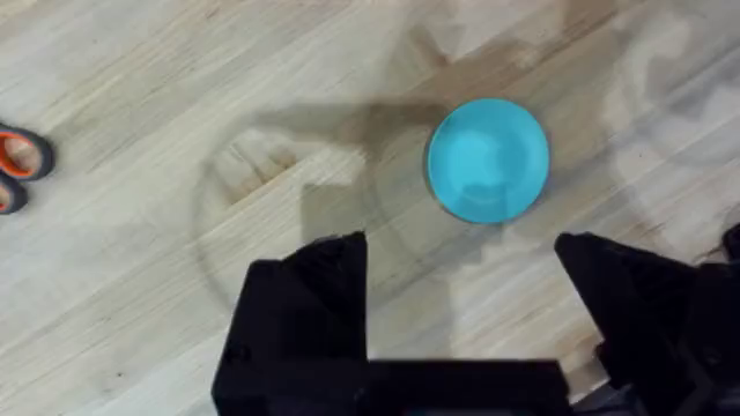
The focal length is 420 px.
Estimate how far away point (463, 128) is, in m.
0.388
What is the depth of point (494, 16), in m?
0.384
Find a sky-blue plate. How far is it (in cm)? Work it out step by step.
Location: (489, 151)
Edges: (487, 98), (487, 222)
Size in pixels = 222 - 98 = 124 px
Actual size: about 11.4 cm
Depth = focal length * actual size / size in pixels = 420 * 11.4 / 124 = 38.6 cm
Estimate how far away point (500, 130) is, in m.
0.391
